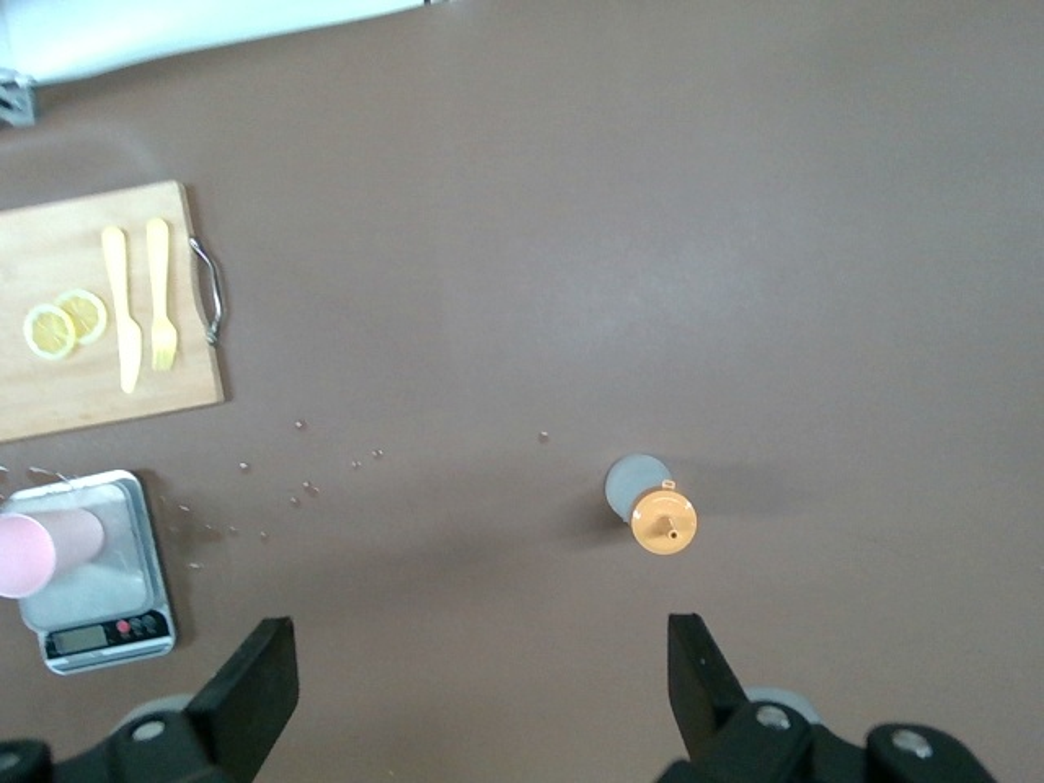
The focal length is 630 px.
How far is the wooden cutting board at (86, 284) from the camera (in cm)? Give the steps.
Real size: about 24.0 cm
Endpoints: (71, 199), (112, 420)
Apparent size = sqrt((112 - 71)^2 + (420 - 199)^2) = 225 px
Distance = focal length * real size / apparent size = 630 * 24.0 / 225 = 67.2 cm
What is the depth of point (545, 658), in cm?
68.0
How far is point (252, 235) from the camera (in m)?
0.67
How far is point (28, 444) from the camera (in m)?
0.69
